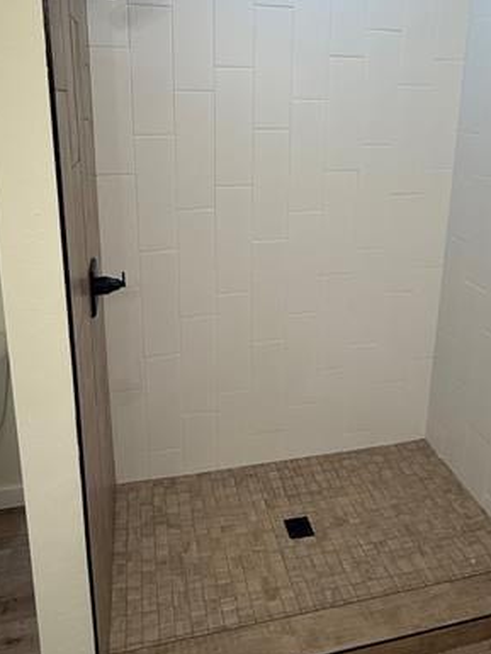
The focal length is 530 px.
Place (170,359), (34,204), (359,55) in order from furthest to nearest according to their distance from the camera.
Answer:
(170,359)
(359,55)
(34,204)

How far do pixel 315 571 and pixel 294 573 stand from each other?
6 cm

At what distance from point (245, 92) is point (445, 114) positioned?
0.76 meters

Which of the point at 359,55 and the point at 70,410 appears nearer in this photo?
the point at 70,410

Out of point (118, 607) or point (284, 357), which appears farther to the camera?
point (284, 357)

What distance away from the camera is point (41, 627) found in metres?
1.33

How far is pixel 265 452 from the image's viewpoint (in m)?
2.29

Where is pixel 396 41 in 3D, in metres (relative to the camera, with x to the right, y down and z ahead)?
(0.52, -0.99, 1.68)

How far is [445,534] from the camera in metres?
1.97

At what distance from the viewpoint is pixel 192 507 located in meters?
2.10

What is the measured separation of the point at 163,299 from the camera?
6.27 feet

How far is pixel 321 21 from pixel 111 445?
5.36ft

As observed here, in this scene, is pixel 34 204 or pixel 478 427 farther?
pixel 478 427

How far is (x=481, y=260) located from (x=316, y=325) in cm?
65

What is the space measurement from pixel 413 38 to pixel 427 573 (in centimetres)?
176

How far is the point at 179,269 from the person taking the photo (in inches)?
73.8

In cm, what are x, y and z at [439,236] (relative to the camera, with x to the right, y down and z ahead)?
(75, -36, 202)

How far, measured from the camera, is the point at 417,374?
2.28 meters

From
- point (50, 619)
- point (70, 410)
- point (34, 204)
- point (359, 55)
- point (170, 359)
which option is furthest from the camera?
point (170, 359)

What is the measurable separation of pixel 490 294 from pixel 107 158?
1370mm

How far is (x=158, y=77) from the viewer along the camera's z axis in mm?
1580

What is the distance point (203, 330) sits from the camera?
200 cm

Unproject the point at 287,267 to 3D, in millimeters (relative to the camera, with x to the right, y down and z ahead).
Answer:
(159, -238, 1964)
